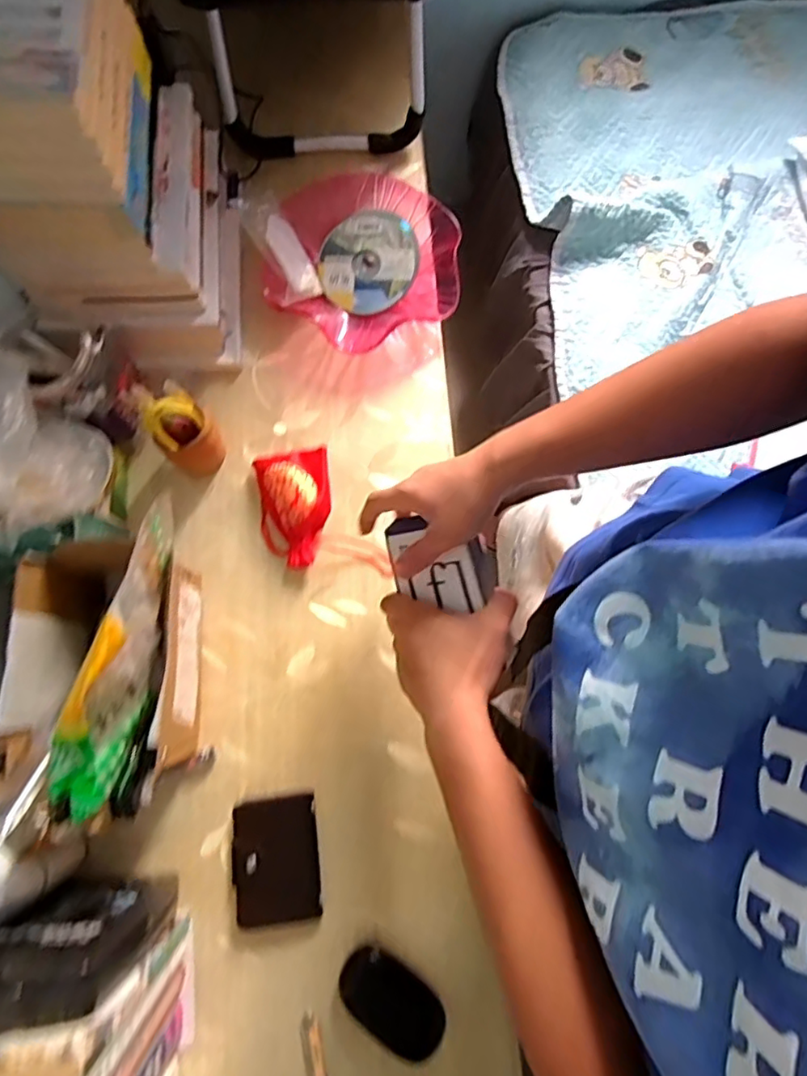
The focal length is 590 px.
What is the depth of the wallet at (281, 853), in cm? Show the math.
Endpoints: (277, 795), (277, 928)
Actual size ~ 12.2 cm
Size in the image = 928 - 795 = 133 px
Distance from the camera = focal length * actual size / size in the image = 590 * 12.2 / 133 = 54.1 cm
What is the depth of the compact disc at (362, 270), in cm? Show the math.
Endpoints: (367, 208), (367, 318)
Actual size ~ 13.2 cm
Size in the image = 318 - 208 = 110 px
Distance from the camera = focal length * actual size / size in the image = 590 * 13.2 / 110 = 70.8 cm
